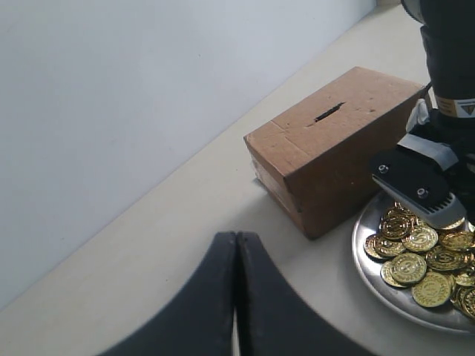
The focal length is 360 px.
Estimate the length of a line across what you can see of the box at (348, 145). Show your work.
Real span ≈ 15.5 cm
Edges: (315, 93), (377, 190)
Apparent span = sqrt((377 - 315)^2 + (190 - 93)^2) = 115 px
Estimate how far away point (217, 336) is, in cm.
6.3
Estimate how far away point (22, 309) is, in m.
0.605
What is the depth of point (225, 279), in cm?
8.6
